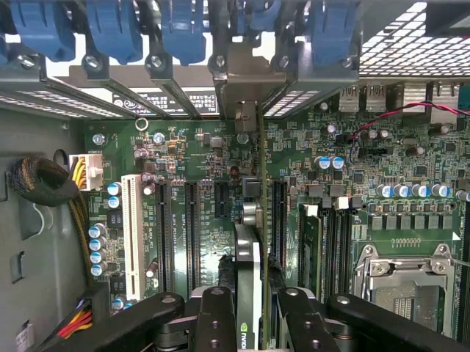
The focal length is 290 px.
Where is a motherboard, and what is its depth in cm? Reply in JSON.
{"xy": [366, 210], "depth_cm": 21.0}
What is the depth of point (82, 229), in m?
0.20
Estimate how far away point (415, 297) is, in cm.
21.4
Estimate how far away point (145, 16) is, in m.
0.08
